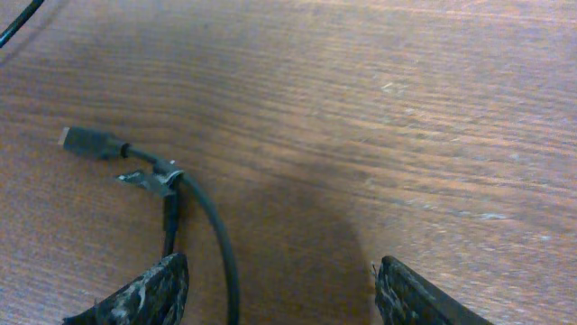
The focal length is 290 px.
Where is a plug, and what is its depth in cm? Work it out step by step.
Position in the image: (91, 143)
Edge pixels: (91, 158), (96, 130)
Apparent size = √((96 − 91)² + (158 − 130)²) = 28 px
Actual size ≈ 1.4 cm
Distance = focal length × actual size / apparent size = 290 × 1.4 / 28 = 14.5 cm
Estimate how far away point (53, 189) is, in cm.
13.1
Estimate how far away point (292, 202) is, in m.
0.120
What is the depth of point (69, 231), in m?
0.123
